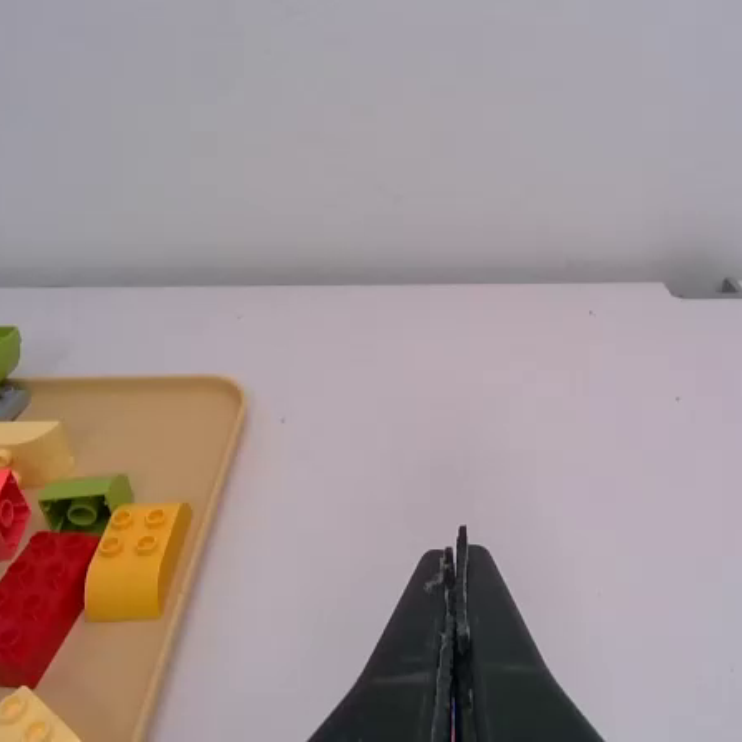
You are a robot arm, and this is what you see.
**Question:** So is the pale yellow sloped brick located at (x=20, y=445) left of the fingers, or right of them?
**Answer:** The pale yellow sloped brick located at (x=20, y=445)? left.

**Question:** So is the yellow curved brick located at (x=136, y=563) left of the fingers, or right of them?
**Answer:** The yellow curved brick located at (x=136, y=563)? left.

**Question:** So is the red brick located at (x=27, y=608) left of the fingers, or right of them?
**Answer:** The red brick located at (x=27, y=608)? left.

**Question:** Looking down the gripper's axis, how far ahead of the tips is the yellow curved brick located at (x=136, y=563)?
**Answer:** Looks like 15 cm.

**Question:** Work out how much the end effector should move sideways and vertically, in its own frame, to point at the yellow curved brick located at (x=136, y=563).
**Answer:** In the gripper frame, pointing the fingers straight at the yellow curved brick located at (x=136, y=563) calls for a shift of 14 cm left and 14 cm down.

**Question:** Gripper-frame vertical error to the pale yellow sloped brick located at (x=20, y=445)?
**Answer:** The TCP, moving up or down in gripper coordinates to center on the pale yellow sloped brick located at (x=20, y=445), needs to go 12 cm down.

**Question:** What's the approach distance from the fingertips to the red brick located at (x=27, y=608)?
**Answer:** It's 13 cm.

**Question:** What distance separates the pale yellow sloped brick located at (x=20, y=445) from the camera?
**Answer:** The camera is 34 cm from the pale yellow sloped brick located at (x=20, y=445).

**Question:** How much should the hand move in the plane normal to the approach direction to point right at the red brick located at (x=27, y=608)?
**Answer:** The sideways and vertical offset from the gripper's axis to the red brick located at (x=27, y=608) is 18 cm left and 14 cm down.

